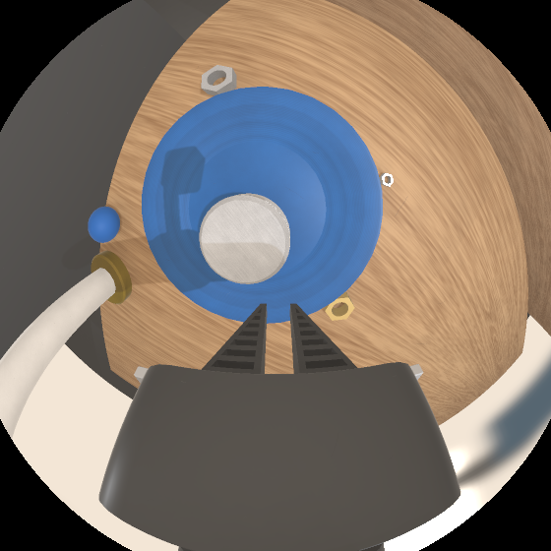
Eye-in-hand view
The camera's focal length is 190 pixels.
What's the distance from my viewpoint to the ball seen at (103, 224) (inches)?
6.4 inches

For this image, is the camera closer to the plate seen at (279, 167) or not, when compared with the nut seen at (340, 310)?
yep

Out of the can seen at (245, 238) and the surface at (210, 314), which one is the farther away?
the surface at (210, 314)

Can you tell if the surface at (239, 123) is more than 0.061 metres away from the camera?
yep

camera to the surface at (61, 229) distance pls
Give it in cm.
29.4 centimetres

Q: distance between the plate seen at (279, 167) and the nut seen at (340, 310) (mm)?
178 millimetres

